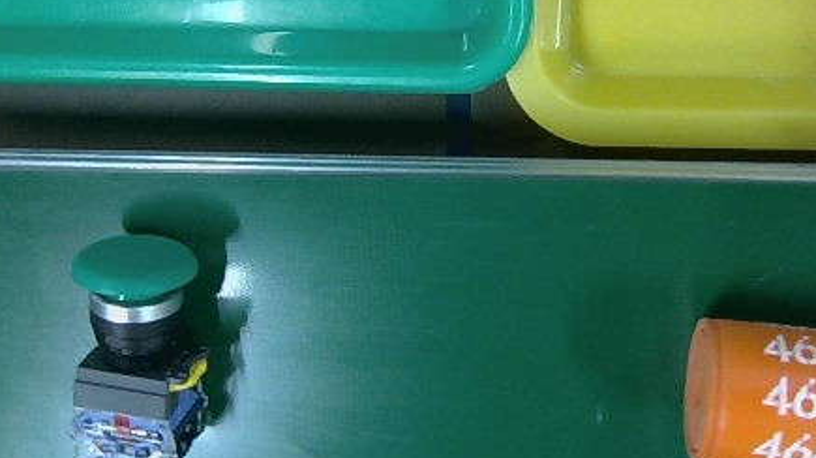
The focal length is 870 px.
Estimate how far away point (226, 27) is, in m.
0.344
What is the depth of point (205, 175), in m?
0.296
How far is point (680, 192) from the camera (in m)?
0.285
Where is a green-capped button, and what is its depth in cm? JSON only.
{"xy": [124, 269], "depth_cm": 29.0}
